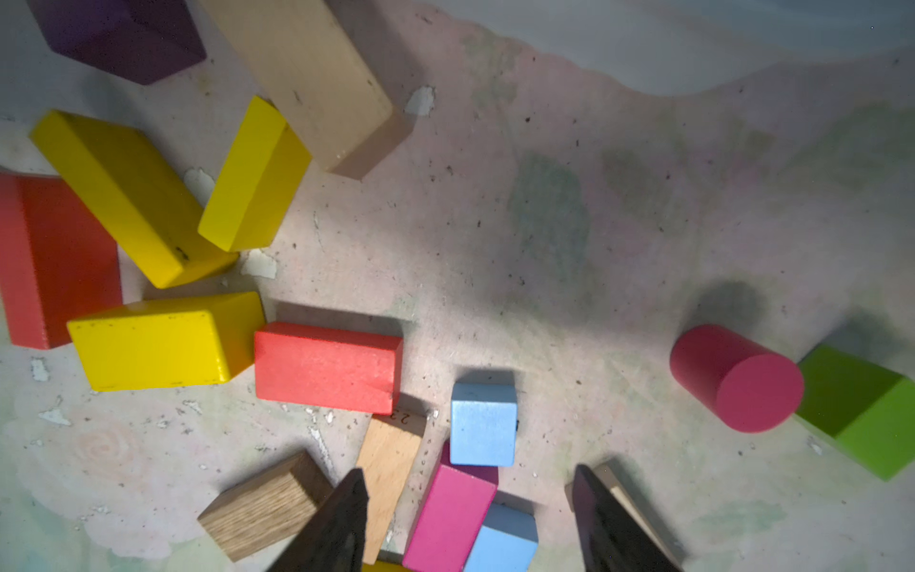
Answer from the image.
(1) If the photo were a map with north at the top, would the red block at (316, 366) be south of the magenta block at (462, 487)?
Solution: no
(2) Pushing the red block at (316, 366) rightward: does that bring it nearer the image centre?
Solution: yes
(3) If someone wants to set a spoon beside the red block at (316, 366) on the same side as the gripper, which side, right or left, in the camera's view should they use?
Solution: right
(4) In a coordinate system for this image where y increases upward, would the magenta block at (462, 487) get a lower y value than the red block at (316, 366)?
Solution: yes
